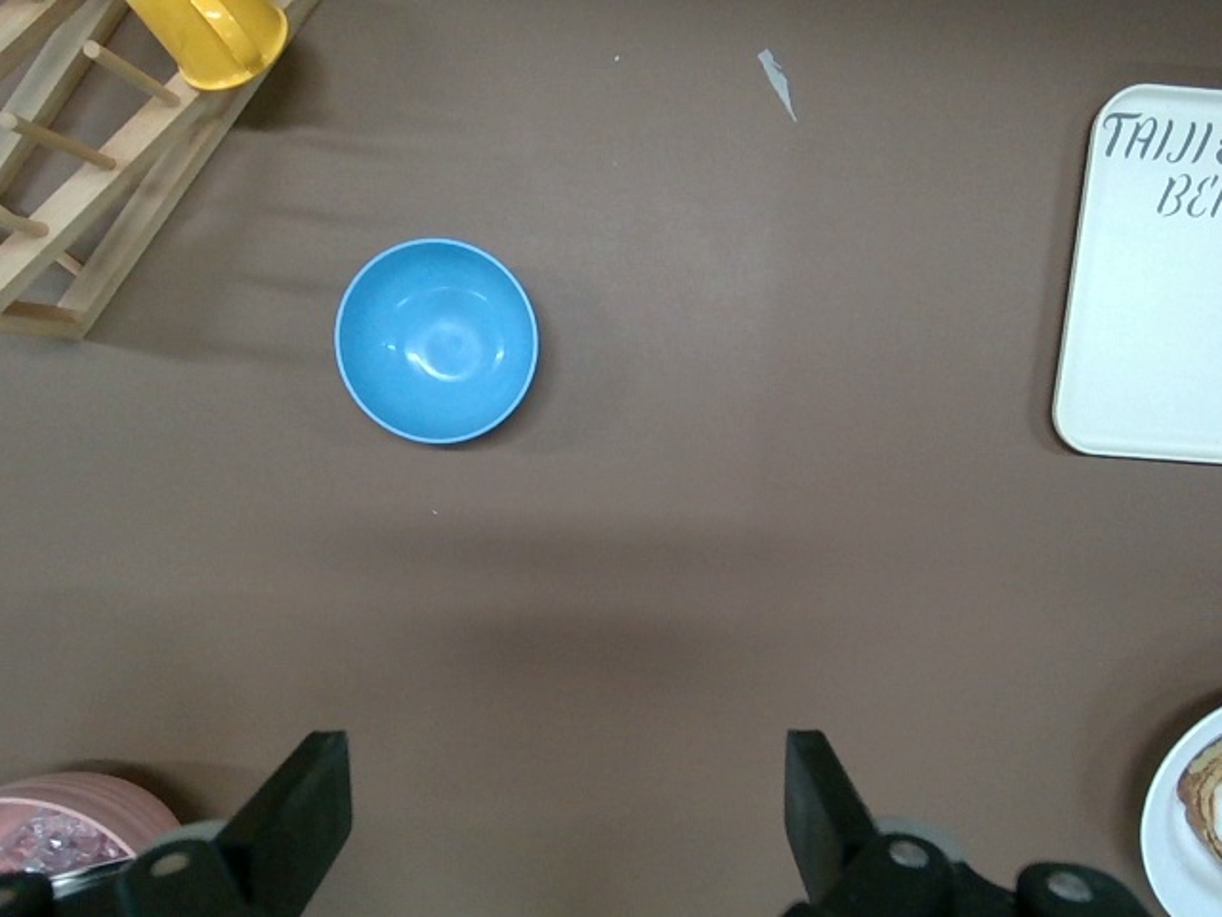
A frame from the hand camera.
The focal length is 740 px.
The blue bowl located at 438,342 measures 14 centimetres across.
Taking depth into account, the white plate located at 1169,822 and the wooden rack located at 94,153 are 90 centimetres apart.
